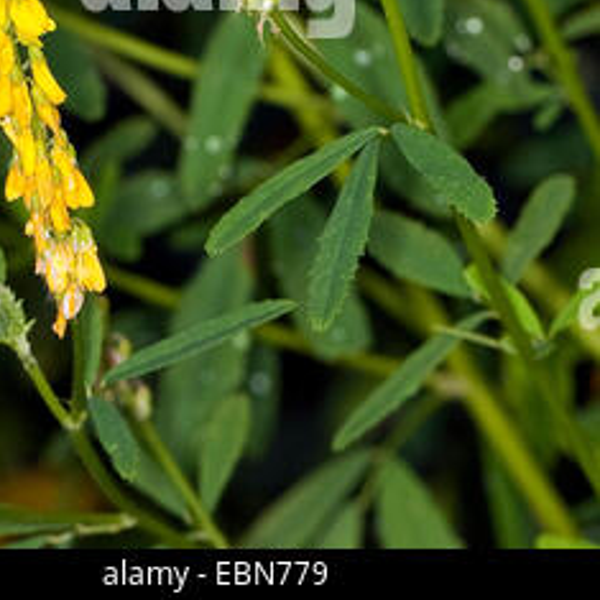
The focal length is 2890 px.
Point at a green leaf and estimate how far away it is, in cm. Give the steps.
Position in the image: (343, 241)
Edge pixels: (315, 328), (374, 141)
Size in the image = √((374 − 315)² + (328 − 141)²) = 196 px
Physical size ≈ 2.2 cm
Depth = focal length × physical size ÷ size in the image = 2890 × 2.2 ÷ 196 = 32.4 cm
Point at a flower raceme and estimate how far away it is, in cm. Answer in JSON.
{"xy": [24, 111], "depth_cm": 30.0}
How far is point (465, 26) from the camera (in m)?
0.448
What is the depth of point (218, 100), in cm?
43.4
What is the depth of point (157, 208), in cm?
46.0
